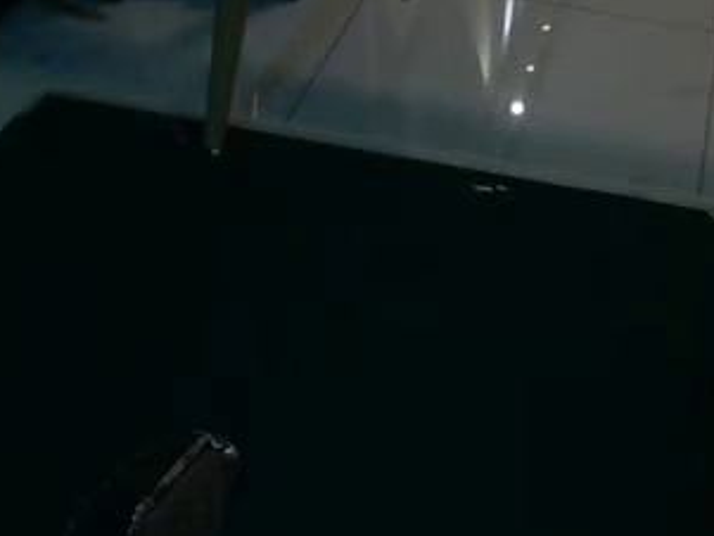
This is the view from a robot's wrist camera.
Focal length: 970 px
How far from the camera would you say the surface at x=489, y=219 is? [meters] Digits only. 1.20
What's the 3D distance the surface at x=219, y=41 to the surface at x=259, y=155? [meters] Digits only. 0.16
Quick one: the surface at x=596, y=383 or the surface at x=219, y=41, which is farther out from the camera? surface at x=219, y=41
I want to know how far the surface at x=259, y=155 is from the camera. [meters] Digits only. 1.30
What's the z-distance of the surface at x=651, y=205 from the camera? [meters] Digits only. 1.21
